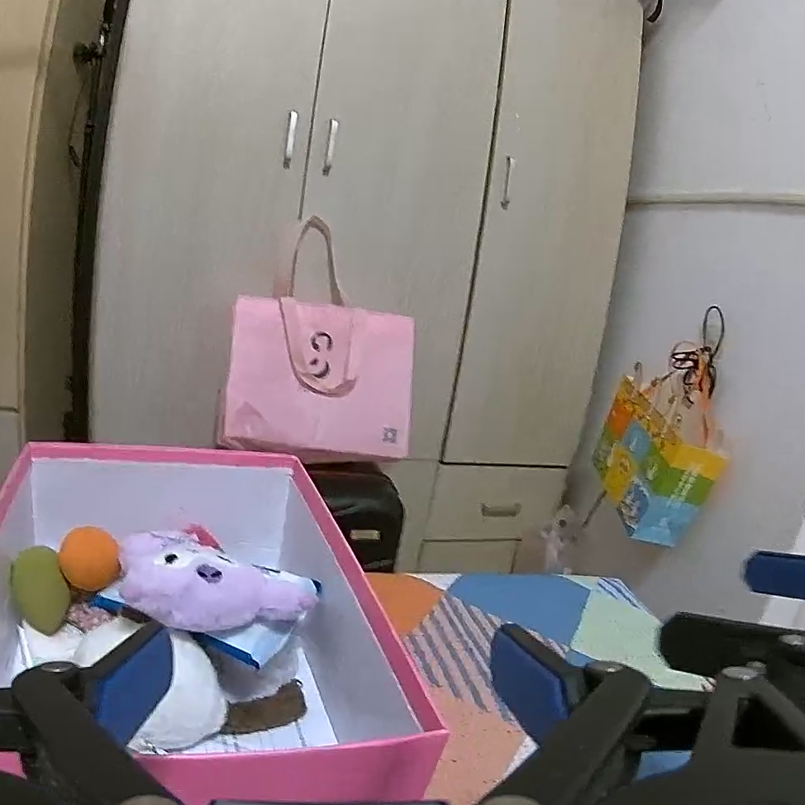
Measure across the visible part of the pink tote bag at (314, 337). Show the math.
Actual size ≈ 30.9 cm
Opposite edges: (233, 328), (412, 348)
Size in the image = √((412 - 233)² + (348 - 328)²) = 180 px
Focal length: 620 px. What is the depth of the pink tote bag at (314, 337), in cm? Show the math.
Distance = focal length × actual size / size in the image = 620 × 30.9 / 180 = 106.4 cm
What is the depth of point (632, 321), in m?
1.165
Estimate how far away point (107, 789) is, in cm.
6.2
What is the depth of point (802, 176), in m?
0.656
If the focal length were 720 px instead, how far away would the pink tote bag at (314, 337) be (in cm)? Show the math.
Distance = focal length × actual size / size in the image = 720 × 30.9 / 180 = 123.6 cm
